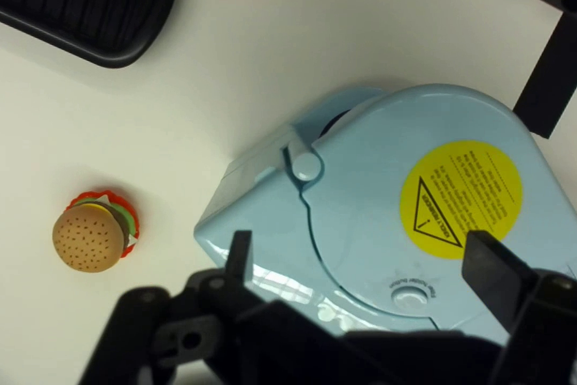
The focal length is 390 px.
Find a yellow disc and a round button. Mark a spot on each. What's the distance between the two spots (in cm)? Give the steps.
Yellow disc: at (460, 197), depth ≈ 20.7 cm
Round button: at (410, 298), depth ≈ 22.0 cm
Difference in the image plane ≈ 6.1 cm
Depth difference = 22.0 − 20.7 = 1.3 cm
Straight-line distance = √(difference in the image plane² + depth difference²) = √(6.1² + 1.3²) = 6.2 cm
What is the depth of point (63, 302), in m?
0.46
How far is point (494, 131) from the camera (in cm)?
20.0
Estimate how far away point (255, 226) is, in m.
0.21
